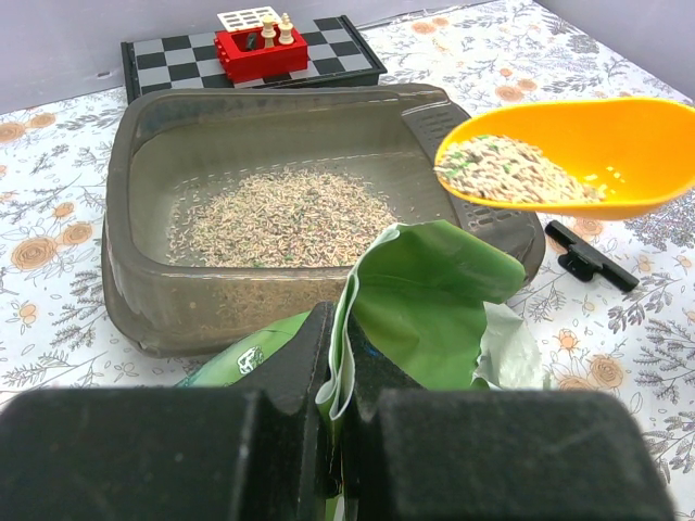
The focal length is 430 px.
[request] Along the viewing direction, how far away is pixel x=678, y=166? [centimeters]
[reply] roughly 19.3 centimeters
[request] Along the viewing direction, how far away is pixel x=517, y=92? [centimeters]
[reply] roughly 59.9 centimeters
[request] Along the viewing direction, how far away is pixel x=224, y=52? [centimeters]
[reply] roughly 50.5 centimeters
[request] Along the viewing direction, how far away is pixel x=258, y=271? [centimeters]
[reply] roughly 27.6 centimeters
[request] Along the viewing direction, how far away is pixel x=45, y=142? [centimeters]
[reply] roughly 49.1 centimeters
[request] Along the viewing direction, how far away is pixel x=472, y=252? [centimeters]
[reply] roughly 13.9 centimeters
